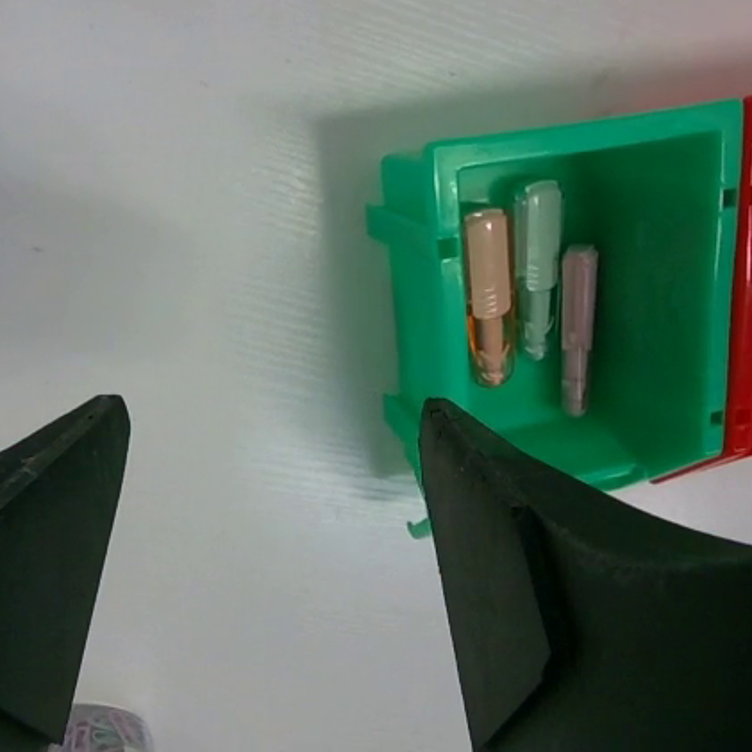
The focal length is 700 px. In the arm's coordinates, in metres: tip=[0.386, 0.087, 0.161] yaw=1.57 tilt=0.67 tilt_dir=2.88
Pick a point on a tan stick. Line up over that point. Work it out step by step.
Tan stick: pixel (490, 299)
Where the gripper would land: (210, 288)
Error right in the picture ≈ 0.120 m
Error up in the picture ≈ -0.007 m
Picture right, in the arm's axes = (cos(yaw), sin(yaw)) = (cos(1.57), sin(1.57)) = (0.001, 1.000)
Picture up, in the arm's axes = (-sin(yaw), cos(yaw)) = (-1.000, 0.001)
Move = error right · picture right + error up · picture up = 0.120 · (0.001, 1.000) + (-0.007) · (-1.000, 0.001) = (0.007, 0.120) m
New position = tip + move = (0.386, 0.087) + (0.007, 0.120) = (0.393, 0.207) m
Length of the move = √(0.007² + 0.120²) = 0.120 m
Already lined up (within 0.02 m)? 0.120 ≥ 0.02, so no
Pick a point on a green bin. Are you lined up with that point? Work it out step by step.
Green bin: pixel (656, 250)
Where the gripper would land: (210, 288)
Error right in the picture ≈ 0.175 m
Error up in the picture ≈ 0.017 m
Picture right, in the arm's axes = (cos(yaw), sin(yaw)) = (cos(1.57), sin(1.57)) = (0.001, 1.000)
Picture up, in the arm's axes = (-sin(yaw), cos(yaw)) = (-1.000, 0.001)
Move = error right · picture right + error up · picture up = 0.175 · (0.001, 1.000) + 0.017 · (-1.000, 0.001) = (-0.017, 0.175) m
New position = tip + move = (0.386, 0.087) + (-0.017, 0.175) = (0.369, 0.262) m
Length of the move = √((-0.017)² + 0.175²) = 0.176 m
Lined up (within 0.02 m)? 0.176 ≥ 0.02, so no
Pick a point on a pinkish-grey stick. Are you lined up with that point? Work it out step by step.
Pinkish-grey stick: pixel (577, 331)
Where the gripper would land: (210, 288)
Error right in the picture ≈ 0.163 m
Error up in the picture ≈ -0.023 m
Picture right, in the arm's axes = (cos(yaw), sin(yaw)) = (cos(1.57), sin(1.57)) = (0.001, 1.000)
Picture up, in the arm's axes = (-sin(yaw), cos(yaw)) = (-1.000, 0.001)
Move = error right · picture right + error up · picture up = 0.163 · (0.001, 1.000) + (-0.023) · (-1.000, 0.001) = (0.023, 0.163) m
New position = tip + move = (0.386, 0.087) + (0.023, 0.163) = (0.409, 0.250) m
Length of the move = √(0.023² + 0.163²) = 0.165 m
Lined up (within 0.02 m)? 0.165 ≥ 0.02, so no
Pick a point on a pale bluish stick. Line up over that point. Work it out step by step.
Pale bluish stick: pixel (538, 267)
Where the gripper would land: (210, 288)
Error right in the picture ≈ 0.141 m
Error up in the picture ≈ 0.007 m
Picture right, in the arm's axes = (cos(yaw), sin(yaw)) = (cos(1.57), sin(1.57)) = (0.001, 1.000)
Picture up, in the arm's axes = (-sin(yaw), cos(yaw)) = (-1.000, 0.001)
Move = error right · picture right + error up · picture up = 0.141 · (0.001, 1.000) + 0.007 · (-1.000, 0.001) = (-0.007, 0.141) m
New position = tip + move = (0.386, 0.087) + (-0.007, 0.141) = (0.379, 0.228) m
Length of the move = √((-0.007)² + 0.141²) = 0.141 m
Already lined up (within 0.02 m)? 0.141 ≥ 0.02, so no
